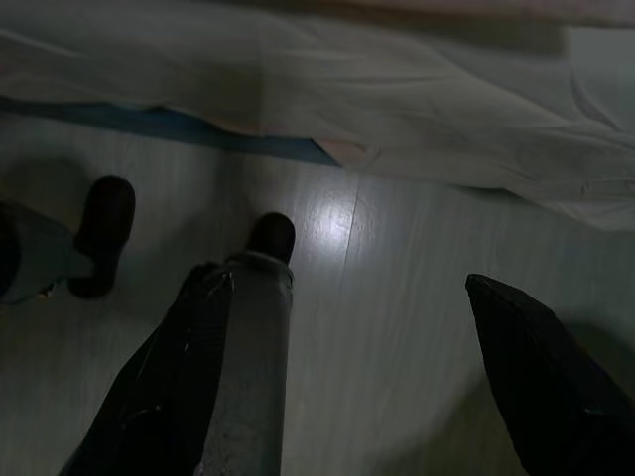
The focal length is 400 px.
Q1. At what distance from the camera does the spot at pixel (292,163) appear, in m?
A1. 0.605 metres

Q2. In terms of distance to the camera, which is greater: the spot at pixel (538,323) or the spot at pixel (485,224)?
A2. The spot at pixel (485,224)

Q3. how far behind the spot at pixel (377,47), depth-wise, is the spot at pixel (459,338), in m?
A3. 0.481 metres

Q4. Which one is deeper in the image, the spot at pixel (542,83) or the spot at pixel (460,261)?
A4. The spot at pixel (460,261)

Q5. How far would I have to move to get from the spot at pixel (538,323) to the spot at pixel (459,338) in a straight line, in m?
A5. 0.640 metres

